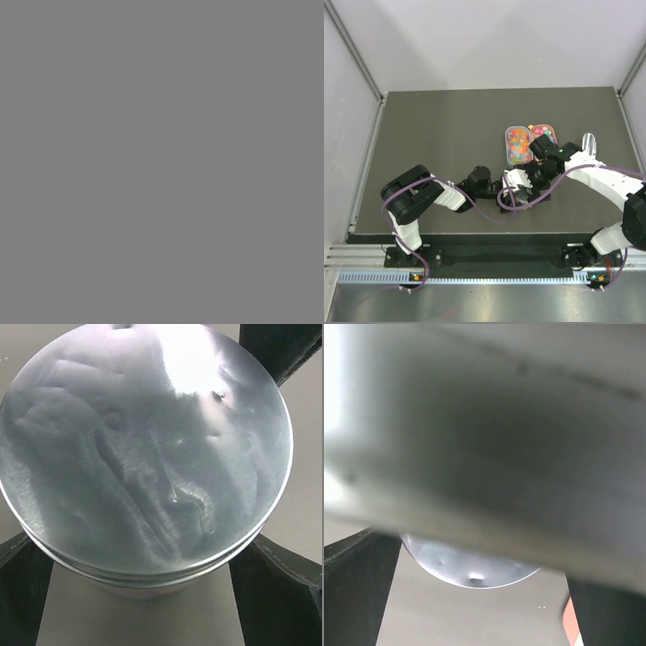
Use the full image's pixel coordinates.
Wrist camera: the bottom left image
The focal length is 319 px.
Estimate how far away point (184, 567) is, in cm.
7.3
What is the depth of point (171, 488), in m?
0.078
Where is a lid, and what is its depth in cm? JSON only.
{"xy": [142, 444], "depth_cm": 8.2}
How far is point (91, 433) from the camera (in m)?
0.084
